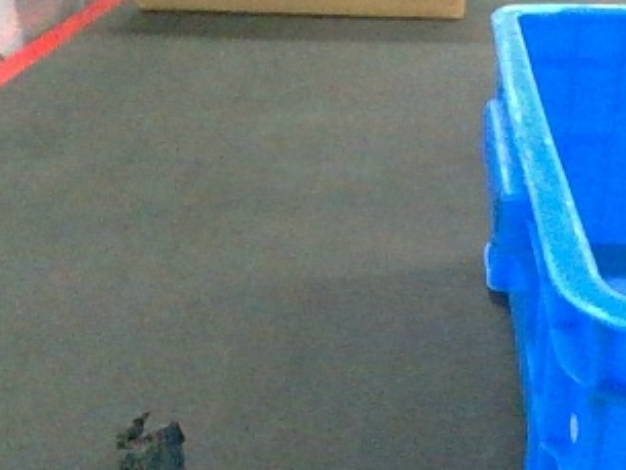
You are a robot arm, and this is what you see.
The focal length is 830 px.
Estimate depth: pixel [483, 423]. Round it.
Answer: 0.41 m.
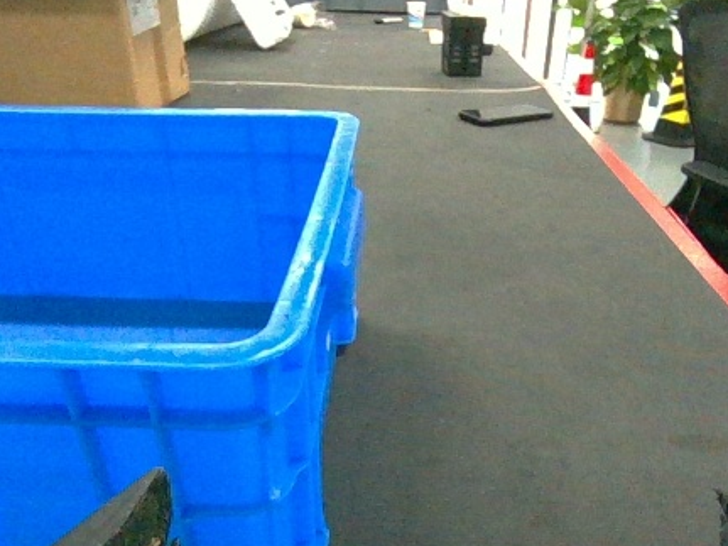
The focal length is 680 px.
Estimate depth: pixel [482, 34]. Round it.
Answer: 1.55 m.
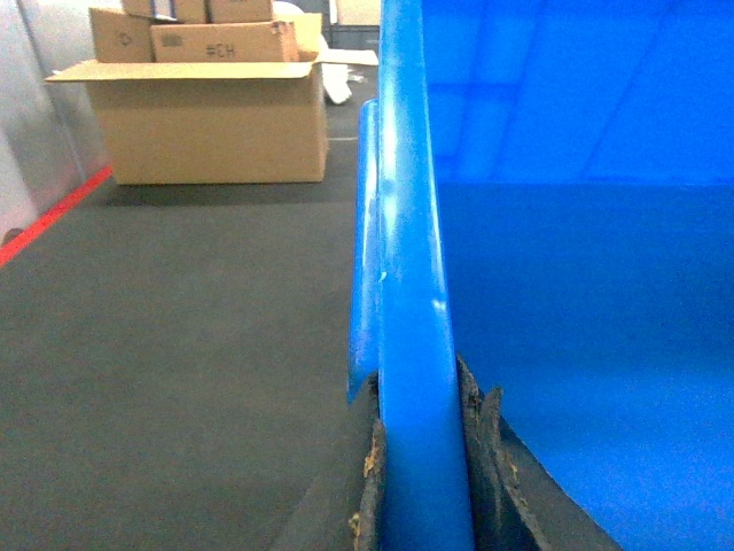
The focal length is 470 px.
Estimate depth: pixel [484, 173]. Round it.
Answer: 0.32 m.
